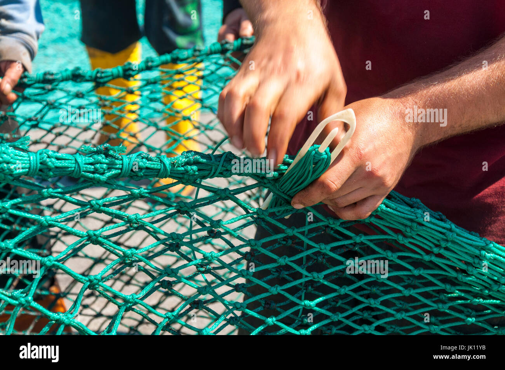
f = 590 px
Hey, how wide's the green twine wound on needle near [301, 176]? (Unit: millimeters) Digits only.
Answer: 29
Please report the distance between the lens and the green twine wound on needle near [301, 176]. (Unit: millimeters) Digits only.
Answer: 719
